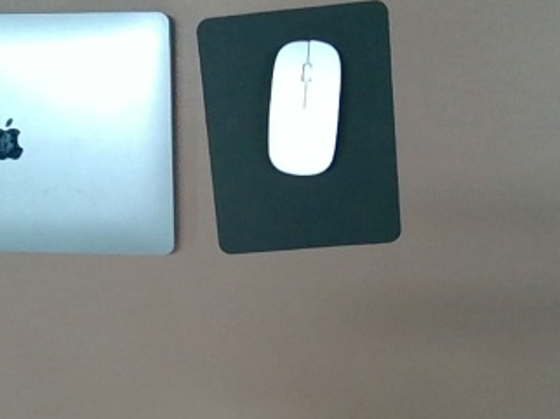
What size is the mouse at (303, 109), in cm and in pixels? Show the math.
True span ≈ 11.5 cm
Edges: (299, 175), (309, 40)
Span in the image = √((309 - 299)² + (175 - 40)²) = 135 px
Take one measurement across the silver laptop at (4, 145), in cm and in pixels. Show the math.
True span ≈ 21.0 cm
Edges: (3, 14), (6, 248)
Span in the image = √((6 - 3)² + (248 - 14)²) = 234 px
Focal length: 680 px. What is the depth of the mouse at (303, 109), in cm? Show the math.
Depth = focal length × true span / span in the image = 680 × 11.5 / 135 = 57.9 cm
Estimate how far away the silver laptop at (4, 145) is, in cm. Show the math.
Depth = focal length × true span / span in the image = 680 × 21.0 / 234 = 61.0 cm
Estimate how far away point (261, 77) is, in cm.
58.5
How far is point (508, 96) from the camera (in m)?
0.576
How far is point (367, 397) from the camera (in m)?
0.638
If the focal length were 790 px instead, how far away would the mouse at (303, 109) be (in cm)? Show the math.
Depth = focal length × true span / span in the image = 790 × 11.5 / 135 = 67.3 cm
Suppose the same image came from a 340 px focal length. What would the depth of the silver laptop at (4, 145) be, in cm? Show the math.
Depth = focal length × true span / span in the image = 340 × 21.0 / 234 = 30.5 cm
